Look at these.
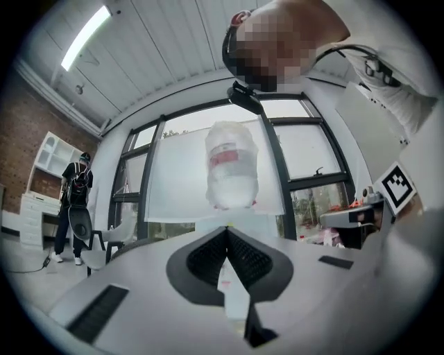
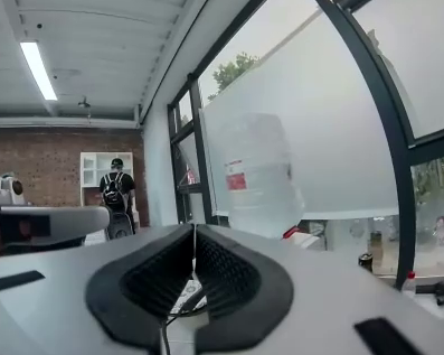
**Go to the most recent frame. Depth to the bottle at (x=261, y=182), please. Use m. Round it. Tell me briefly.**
In camera coordinates, the bottle at (x=261, y=182) has a depth of 0.6 m.

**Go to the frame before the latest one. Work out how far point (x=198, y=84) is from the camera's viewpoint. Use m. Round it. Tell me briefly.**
From the lens, point (x=198, y=84) is about 1.3 m away.

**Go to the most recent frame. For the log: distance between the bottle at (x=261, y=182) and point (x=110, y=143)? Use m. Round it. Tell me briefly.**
Straight-line distance, the bottle at (x=261, y=182) to point (x=110, y=143): 3.6 m.

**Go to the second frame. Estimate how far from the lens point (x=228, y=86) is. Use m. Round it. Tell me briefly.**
Point (x=228, y=86) is at a depth of 1.5 m.

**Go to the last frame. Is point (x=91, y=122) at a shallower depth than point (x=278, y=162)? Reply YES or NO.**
NO

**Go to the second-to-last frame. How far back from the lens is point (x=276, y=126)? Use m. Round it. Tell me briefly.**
Point (x=276, y=126) has a depth from the camera of 1.2 m.

